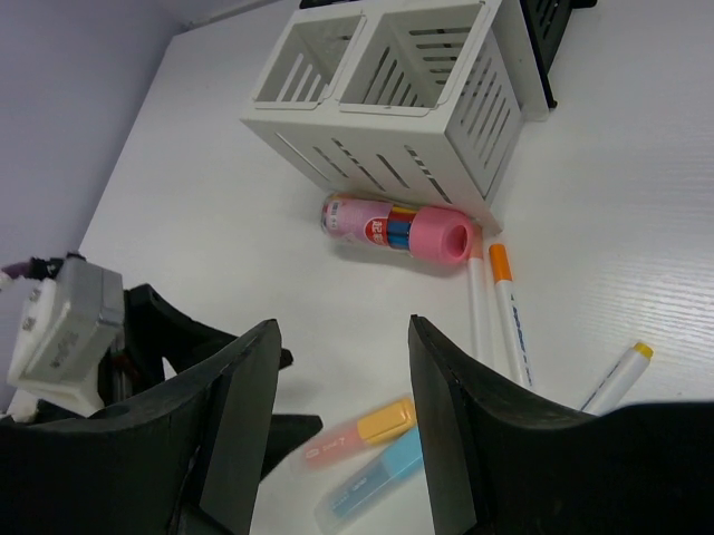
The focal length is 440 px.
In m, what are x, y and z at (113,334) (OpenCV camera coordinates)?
(-0.108, 0.028, 0.191)

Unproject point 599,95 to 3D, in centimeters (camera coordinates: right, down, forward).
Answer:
(18.4, -13.4, 33.3)

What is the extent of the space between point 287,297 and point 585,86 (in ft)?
1.034

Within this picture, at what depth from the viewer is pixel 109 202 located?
2.336 feet

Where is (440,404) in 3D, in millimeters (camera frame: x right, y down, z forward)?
(17, 28, 92)

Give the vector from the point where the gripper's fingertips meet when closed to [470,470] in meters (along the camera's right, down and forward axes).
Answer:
(0.022, 0.011, -0.082)

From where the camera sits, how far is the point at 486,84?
275 mm

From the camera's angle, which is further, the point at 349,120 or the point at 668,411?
the point at 349,120

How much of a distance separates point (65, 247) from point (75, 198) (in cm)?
8.1

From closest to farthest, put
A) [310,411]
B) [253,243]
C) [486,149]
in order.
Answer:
[486,149] → [310,411] → [253,243]

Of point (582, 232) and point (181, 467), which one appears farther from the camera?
point (582, 232)

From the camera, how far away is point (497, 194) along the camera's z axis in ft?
1.152

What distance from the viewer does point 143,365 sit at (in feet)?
0.819

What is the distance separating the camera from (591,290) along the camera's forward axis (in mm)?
291

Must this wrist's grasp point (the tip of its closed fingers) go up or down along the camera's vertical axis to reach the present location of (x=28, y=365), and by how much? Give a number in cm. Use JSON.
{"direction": "down", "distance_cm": 1.9}

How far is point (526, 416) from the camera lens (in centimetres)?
6.7

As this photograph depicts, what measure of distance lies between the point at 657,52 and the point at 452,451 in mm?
370

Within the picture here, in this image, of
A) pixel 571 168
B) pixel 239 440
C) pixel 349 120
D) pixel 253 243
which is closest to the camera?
pixel 239 440

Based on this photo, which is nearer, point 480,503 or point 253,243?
point 480,503

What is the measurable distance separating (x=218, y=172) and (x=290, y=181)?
0.140 meters

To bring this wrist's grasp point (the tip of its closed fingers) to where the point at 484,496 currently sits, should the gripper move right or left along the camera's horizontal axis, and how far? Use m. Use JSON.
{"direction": "right", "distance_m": 0.023}

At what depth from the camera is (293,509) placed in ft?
1.158

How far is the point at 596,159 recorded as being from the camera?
1.045 feet

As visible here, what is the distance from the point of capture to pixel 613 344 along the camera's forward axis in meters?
0.274

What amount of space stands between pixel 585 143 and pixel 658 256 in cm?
10.3

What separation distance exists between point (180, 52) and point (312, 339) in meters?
0.631

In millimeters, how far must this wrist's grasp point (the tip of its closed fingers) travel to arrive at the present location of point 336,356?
240
